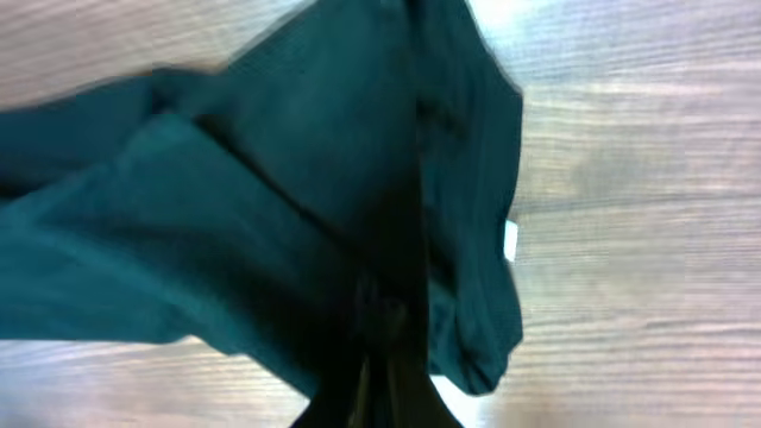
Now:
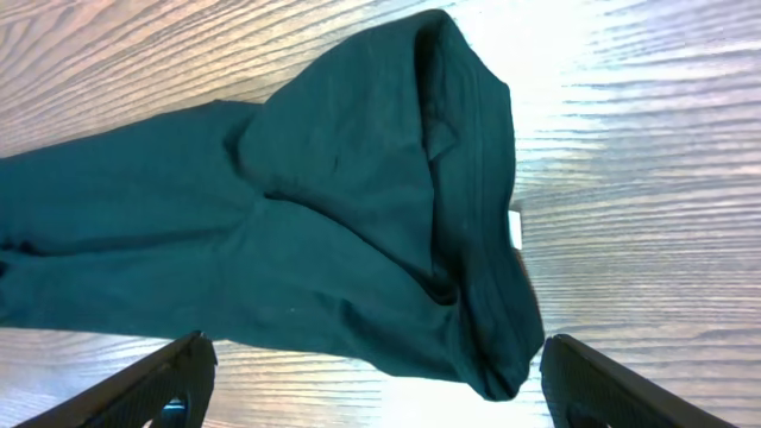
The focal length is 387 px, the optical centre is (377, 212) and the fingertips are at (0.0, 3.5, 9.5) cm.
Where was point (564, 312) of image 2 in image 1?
[533, 309]
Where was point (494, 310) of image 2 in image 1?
[478, 313]
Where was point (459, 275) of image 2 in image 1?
[450, 280]
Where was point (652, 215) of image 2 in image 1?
[621, 224]
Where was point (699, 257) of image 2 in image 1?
[656, 261]
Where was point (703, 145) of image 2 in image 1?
[677, 161]
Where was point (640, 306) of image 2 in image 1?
[599, 303]
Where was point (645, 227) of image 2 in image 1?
[614, 235]
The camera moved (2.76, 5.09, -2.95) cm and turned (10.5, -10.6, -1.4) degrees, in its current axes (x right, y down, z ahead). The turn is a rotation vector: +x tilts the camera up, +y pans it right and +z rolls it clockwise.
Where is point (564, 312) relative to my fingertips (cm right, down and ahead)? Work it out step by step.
In image 1: (533, 309)
Lens distortion: small
Corrected for the turn = (533, 309) rotated by (-10.5, 10.6, 1.4) degrees = (636, 410)
Shift in y = 410 - 312 = 98 px
Pixels from centre = 410 - 212 = 198 px
Depth = (focal length * move down - pixels from centre * move ahead) / shift = (387 * 5.09 - 198 * (-2.95)) / 98 = (1969.83 - (-584.1)) / 98 = 2553.93 / 98 = 26.1 cm
Right of the camera: about 12.7 cm
Down from the camera: about 6.8 cm
From the fingertips = (right, down, depth) - fingertips = (12.7, 6.8, 26.1) - (0.0, 3.5, 9.5) = (12.7, 3.3, 16.6) cm
Between the fingers? no
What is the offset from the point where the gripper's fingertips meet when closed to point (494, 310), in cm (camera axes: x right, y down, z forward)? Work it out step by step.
In image 1: (478, 313)
Lens distortion: small
Corrected for the turn = (478, 313) rotated by (-10.5, 10.6, 1.4) degrees = (566, 408)
Shift in y = 408 - 310 = 98 px
Pixels from centre = 408 - 212 = 196 px
Depth = (focal length * move down - pixels from centre * move ahead) / shift = (387 * 5.09 - 196 * (-2.95)) / 98 = (1969.83 - (-578.2)) / 98 = 2548.03 / 98 = 26.0 cm
Right of the camera = (x - centre x) * depth / focal length = (494 - 377) * 26.0 / 387 = 7.9 cm
Down from the camera = (y - centre y) * depth / focal length = (310 - 212) * 26.0 / 387 = 6.6 cm
From the fingertips = (right, down, depth) - fingertips = (7.9, 6.6, 26.0) - (0.0, 3.5, 9.5) = (7.9, 3.1, 16.5) cm
Between the fingers? no
